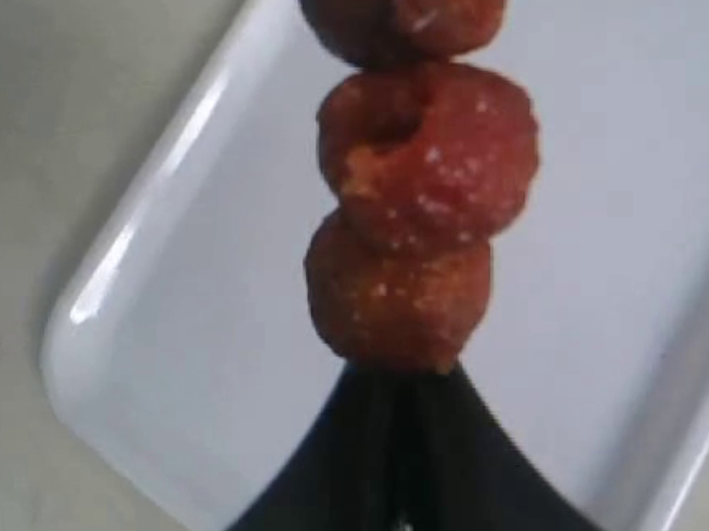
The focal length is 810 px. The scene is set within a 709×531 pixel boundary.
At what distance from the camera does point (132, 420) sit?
271 mm

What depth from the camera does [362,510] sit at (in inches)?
3.11

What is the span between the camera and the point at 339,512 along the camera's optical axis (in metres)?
0.08

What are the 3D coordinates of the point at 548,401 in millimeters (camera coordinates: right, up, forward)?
(53, -37, 225)

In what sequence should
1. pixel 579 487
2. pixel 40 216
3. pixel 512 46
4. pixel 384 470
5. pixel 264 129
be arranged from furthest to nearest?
pixel 40 216, pixel 264 129, pixel 512 46, pixel 579 487, pixel 384 470

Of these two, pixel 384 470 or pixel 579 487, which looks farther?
pixel 579 487

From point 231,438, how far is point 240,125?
10.4 cm

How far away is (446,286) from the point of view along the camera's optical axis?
9.9cm

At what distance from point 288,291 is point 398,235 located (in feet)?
0.56

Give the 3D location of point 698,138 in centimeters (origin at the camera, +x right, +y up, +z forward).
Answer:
(9.7, 3.6, 22.3)

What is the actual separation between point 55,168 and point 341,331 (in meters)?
0.24

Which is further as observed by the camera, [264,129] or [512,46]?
[264,129]

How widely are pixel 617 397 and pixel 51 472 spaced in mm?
183

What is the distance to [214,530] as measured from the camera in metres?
0.25

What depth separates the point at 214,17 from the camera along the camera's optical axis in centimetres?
29.7

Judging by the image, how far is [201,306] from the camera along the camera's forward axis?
27.1 centimetres

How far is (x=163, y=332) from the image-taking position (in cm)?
27.4

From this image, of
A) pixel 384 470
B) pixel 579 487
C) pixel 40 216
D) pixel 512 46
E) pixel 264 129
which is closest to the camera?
pixel 384 470

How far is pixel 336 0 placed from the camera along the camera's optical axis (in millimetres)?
86

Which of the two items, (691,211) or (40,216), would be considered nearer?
(691,211)

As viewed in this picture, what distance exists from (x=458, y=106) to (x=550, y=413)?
0.499 ft

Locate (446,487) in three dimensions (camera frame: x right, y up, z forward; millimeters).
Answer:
(9, -22, 83)

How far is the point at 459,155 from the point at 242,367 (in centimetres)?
18.4
